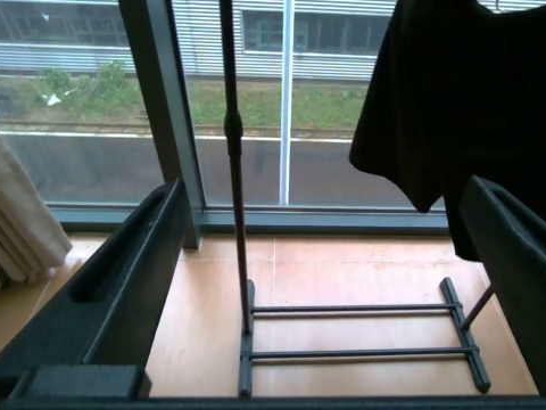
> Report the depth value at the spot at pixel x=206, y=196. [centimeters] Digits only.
163
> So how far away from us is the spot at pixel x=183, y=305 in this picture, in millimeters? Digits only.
1394
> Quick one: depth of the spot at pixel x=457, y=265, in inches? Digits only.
59
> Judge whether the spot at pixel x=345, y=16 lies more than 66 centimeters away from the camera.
Yes.
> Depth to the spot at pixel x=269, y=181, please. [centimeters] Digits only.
156
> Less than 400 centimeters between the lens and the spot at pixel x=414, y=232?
Yes.
